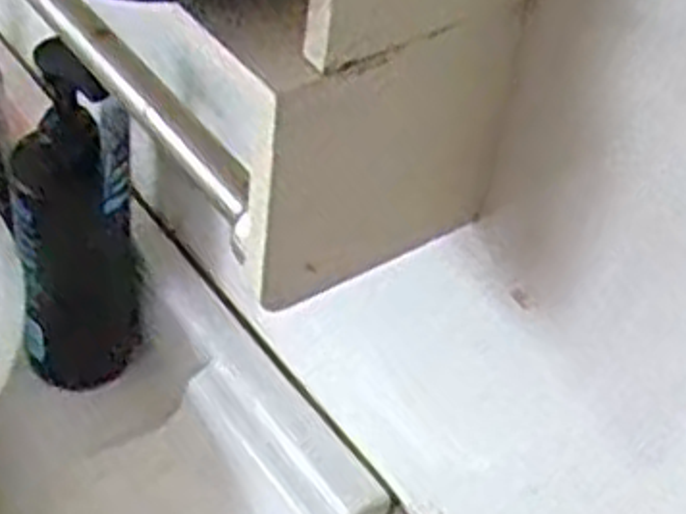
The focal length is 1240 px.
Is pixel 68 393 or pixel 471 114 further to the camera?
pixel 68 393

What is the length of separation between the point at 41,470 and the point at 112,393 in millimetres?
58

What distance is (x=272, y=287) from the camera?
414mm

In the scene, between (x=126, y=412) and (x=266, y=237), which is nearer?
(x=266, y=237)

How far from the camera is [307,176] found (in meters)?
0.386

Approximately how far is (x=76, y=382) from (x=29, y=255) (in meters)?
0.081

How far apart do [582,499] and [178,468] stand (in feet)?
0.790

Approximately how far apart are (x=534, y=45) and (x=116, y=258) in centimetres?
34.8

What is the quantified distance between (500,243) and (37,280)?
0.312 m

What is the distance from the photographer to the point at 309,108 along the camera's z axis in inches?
14.40

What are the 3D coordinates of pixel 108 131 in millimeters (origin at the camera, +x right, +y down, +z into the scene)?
(-119, -63, 623)

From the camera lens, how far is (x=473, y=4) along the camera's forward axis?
38.1 cm

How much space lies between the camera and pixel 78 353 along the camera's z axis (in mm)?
698

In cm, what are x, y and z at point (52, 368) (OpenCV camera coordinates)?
(-16.4, 6.4, 69.8)

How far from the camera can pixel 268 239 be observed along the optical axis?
0.394 m

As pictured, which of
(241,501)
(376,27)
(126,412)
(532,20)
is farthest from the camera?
(126,412)

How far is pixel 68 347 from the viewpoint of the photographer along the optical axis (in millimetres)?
697

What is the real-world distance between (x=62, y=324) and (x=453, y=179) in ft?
1.103

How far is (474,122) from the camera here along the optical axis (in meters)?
0.417

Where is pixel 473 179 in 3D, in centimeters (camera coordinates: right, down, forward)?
(4.5, -2.7, 43.7)

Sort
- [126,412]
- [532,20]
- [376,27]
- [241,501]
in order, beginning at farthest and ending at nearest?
[126,412]
[241,501]
[532,20]
[376,27]

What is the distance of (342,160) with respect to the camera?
0.391 metres

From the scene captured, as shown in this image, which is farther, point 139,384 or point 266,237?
point 139,384
